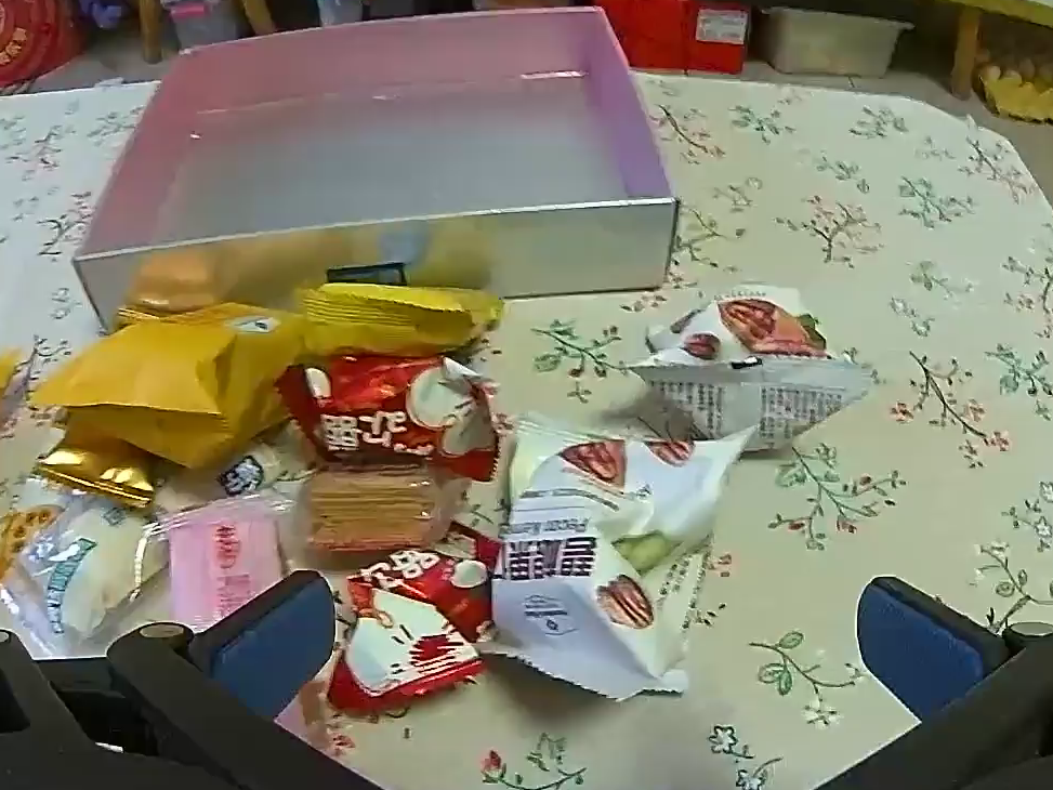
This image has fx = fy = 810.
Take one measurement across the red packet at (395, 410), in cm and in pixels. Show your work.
True size: about 6.8 cm
Endpoints: (283, 398), (493, 422)
Apparent size = sqrt((493 - 283)^2 + (422 - 398)^2) = 211 px
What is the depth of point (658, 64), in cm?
109.6
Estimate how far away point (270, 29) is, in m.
1.082
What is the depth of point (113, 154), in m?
0.395
